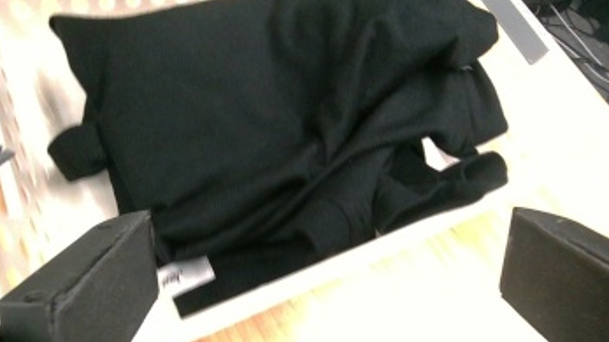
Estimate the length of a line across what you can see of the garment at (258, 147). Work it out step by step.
True size: about 23.4 cm
Edges: (63, 172), (505, 117)
Size in pixels = sqrt((505 - 63)^2 + (172 - 117)^2) = 445 px
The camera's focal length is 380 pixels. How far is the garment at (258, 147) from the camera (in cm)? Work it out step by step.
Depth = focal length * true size / size in pixels = 380 * 23.4 / 445 = 20.0 cm
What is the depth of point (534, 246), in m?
0.08
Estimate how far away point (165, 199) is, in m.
0.17
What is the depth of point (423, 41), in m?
0.17
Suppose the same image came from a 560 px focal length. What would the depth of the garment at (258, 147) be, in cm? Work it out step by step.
Depth = focal length * true size / size in pixels = 560 * 23.4 / 445 = 29.4 cm
